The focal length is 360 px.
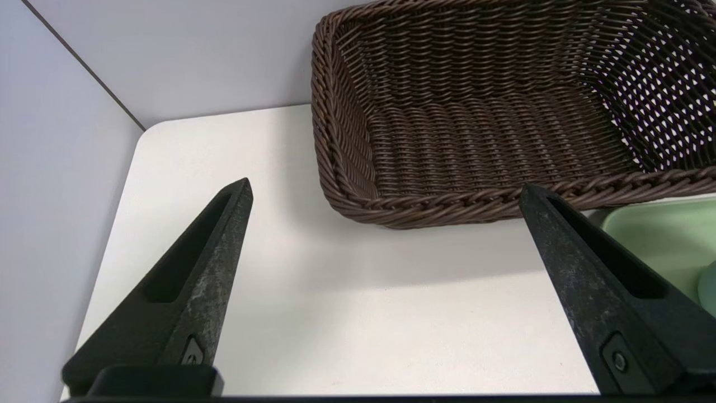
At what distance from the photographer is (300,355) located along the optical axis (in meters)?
0.273

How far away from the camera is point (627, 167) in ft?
1.011

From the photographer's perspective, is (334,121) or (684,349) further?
(334,121)

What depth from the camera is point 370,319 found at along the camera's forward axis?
0.280 m

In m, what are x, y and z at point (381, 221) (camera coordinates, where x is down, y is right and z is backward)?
(0.013, 0.016, -0.210)

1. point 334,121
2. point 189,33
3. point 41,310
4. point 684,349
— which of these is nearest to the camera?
point 684,349

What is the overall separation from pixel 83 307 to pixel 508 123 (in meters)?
0.418

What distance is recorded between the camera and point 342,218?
1.070 ft

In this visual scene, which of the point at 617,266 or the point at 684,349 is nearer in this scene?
the point at 684,349

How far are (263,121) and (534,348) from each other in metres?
0.328

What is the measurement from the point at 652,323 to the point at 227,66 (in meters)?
0.370

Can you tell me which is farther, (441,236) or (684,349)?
(441,236)

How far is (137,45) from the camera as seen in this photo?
1.067 ft

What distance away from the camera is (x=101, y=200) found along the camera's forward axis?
341mm

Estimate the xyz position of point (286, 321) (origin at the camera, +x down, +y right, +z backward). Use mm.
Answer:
(97, -54, -287)

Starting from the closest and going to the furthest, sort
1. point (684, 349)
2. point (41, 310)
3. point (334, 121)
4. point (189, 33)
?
1. point (684, 349)
2. point (334, 121)
3. point (41, 310)
4. point (189, 33)

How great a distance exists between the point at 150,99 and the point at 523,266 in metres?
0.397

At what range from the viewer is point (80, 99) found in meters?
0.329

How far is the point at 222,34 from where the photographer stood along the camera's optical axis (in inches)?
12.74

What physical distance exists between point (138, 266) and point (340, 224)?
186mm

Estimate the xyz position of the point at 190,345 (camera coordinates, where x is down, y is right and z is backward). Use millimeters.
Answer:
(30, -33, -73)

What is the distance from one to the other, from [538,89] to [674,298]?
1.112 ft

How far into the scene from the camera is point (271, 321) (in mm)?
288
